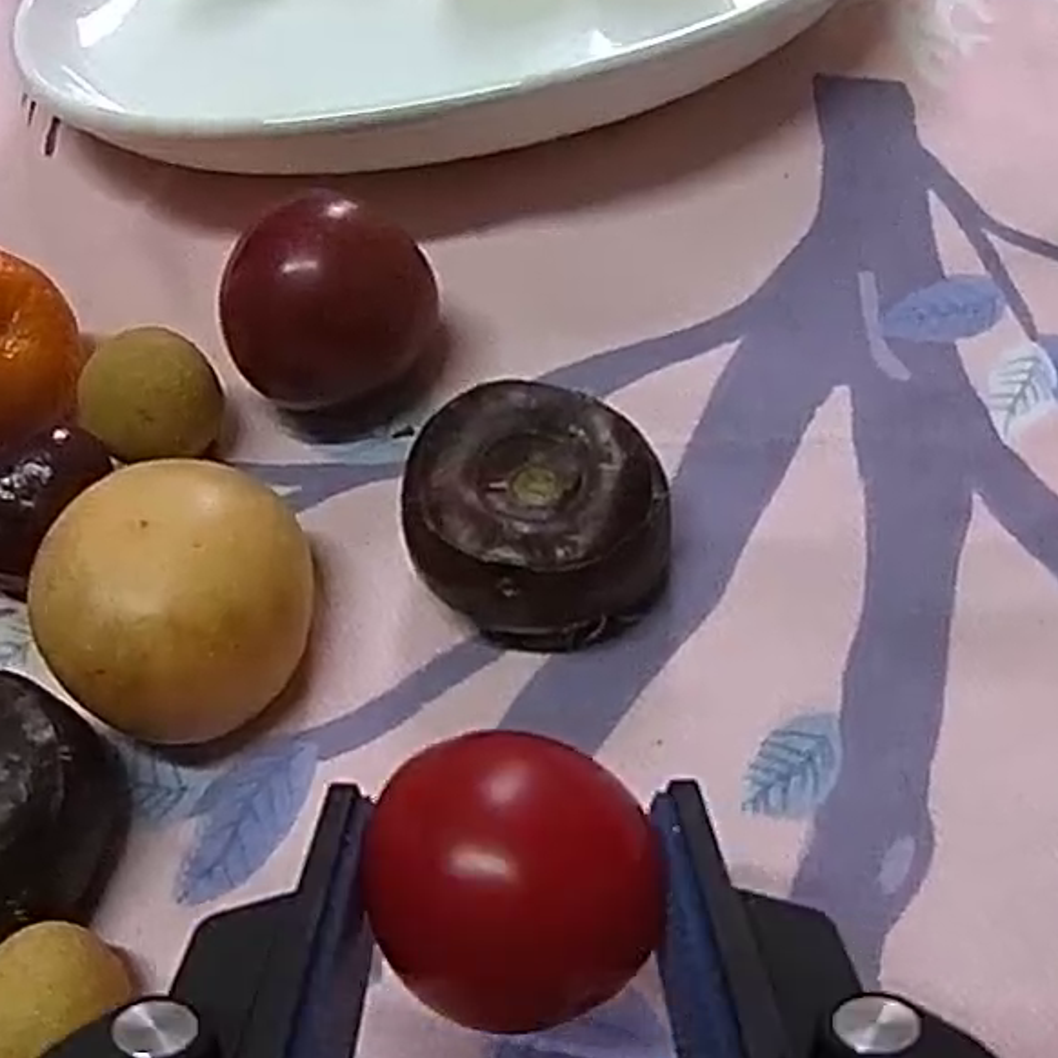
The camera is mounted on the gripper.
Prompt: Is the small red tomato at (509, 860) found to the left or right of the white oval plate at (348, 57) in this wrist-cam image?
Response: Right

Prompt: When the small red tomato at (509, 860) is moved to the dark purple round fruit at (13, 484), does it go right or left in the photo?
Response: Left

Prompt: Image-space vertical direction needed to move the white oval plate at (348, 57) onto the dark purple round fruit at (13, 484): up or down?
Response: Down

Prompt: With respect to the camera, is the dark purple round fruit at (13, 484) moved farther or closer when it's brought to the white oval plate at (348, 57)?
Response: Farther

Prompt: The small red tomato at (509, 860) doesn't move. Which direction in the frame, up or down, does the white oval plate at (348, 57) have to travel to reach it?
Response: Down

